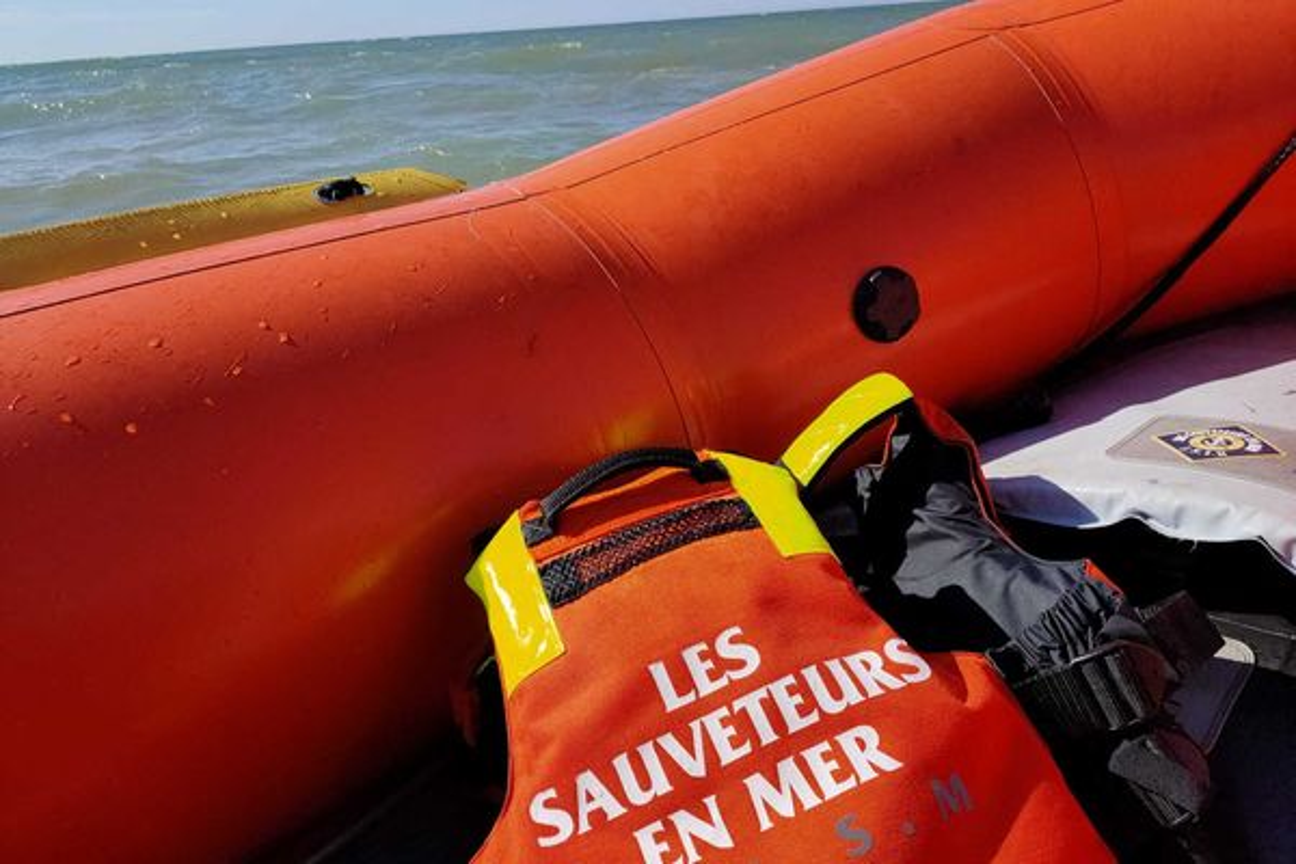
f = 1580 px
depth from camera for the embroidered badge
Measure in cm.
126.8 cm

Is the black buckle at 1100,690 out past 140 cm from the camera? Answer yes or no.
no

If you stretched a string from the embroidered badge at 1217,443 straight to the surface at 385,471, how long would it be? Measure in cm.
66.1 cm

What's the depth to the surface at 867,98? Measure in cm.
140.6 cm

Could you work out the distance between the yellow reflective strip at 515,605 and the black buckle at 1100,690? Measure in cm.
37.7 cm

Is the surface at 1247,81 more in the foreground than the yellow reflective strip at 515,605? Answer yes or no.
no

need distance the black rope handle at 610,471 to the surface at 1247,81
Measure in cm.
76.5 cm

